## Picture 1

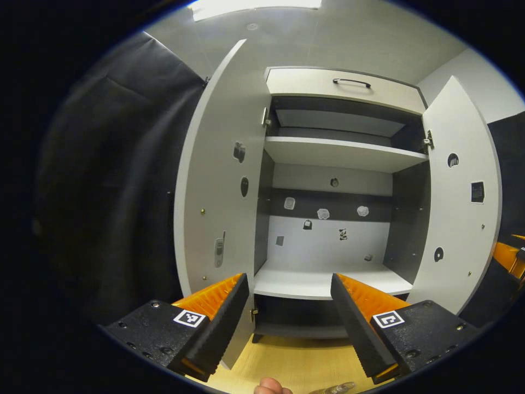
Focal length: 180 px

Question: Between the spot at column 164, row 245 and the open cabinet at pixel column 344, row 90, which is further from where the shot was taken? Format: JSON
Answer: {"result": "spot at column 164, row 245"}

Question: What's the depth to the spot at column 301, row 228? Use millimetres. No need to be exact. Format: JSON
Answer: {"result_mm": 626}

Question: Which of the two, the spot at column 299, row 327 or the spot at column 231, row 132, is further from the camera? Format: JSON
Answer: {"result": "spot at column 299, row 327"}

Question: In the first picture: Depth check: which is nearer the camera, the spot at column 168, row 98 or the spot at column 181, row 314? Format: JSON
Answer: {"result": "spot at column 181, row 314"}

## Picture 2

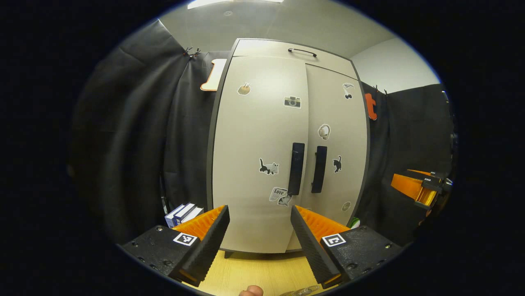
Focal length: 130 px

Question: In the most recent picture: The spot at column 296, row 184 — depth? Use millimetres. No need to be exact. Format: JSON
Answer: {"result_mm": 302}

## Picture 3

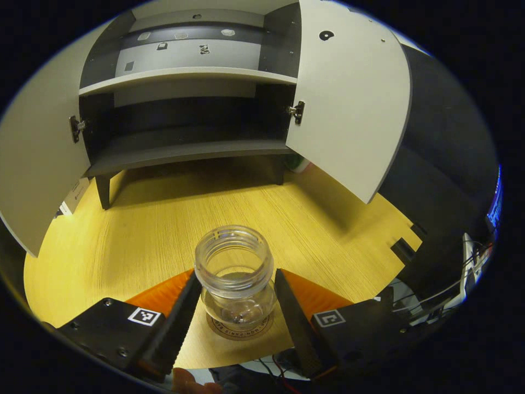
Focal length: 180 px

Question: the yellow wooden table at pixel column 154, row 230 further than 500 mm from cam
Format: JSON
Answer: {"result": false}

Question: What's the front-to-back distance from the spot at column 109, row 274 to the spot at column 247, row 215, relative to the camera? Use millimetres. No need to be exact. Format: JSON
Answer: {"result_mm": 167}

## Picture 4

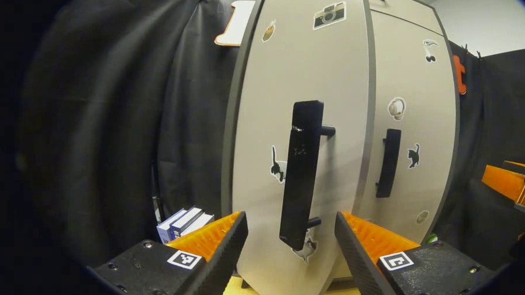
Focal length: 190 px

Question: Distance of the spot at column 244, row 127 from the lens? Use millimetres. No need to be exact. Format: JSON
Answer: {"result_mm": 294}

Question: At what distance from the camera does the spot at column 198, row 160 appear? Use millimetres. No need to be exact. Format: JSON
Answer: {"result_mm": 700}

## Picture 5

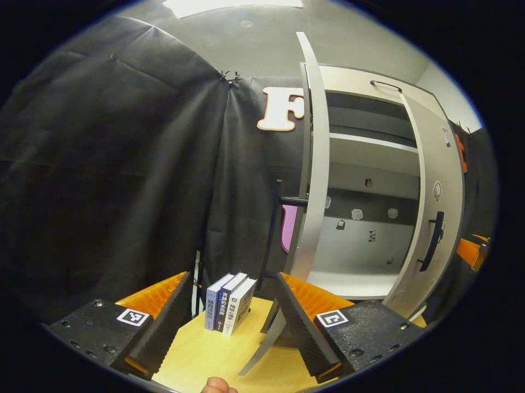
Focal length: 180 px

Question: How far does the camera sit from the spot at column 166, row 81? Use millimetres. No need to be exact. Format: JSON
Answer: {"result_mm": 396}

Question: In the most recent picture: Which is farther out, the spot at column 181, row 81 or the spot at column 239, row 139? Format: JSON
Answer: {"result": "spot at column 239, row 139"}

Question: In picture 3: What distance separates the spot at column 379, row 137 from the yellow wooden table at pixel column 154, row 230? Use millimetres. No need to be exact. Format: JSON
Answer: {"result_mm": 390}

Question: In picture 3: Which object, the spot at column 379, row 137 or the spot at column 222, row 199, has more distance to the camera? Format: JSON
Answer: {"result": "spot at column 222, row 199"}

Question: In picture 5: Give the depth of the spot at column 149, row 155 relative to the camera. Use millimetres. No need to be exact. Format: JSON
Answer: {"result_mm": 411}

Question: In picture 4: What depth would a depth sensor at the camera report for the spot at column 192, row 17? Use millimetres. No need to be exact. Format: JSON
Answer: {"result_mm": 639}

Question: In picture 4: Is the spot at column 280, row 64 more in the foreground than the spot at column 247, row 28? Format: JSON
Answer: {"result": true}

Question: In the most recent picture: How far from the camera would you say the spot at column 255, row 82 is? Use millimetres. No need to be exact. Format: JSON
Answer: {"result_mm": 782}

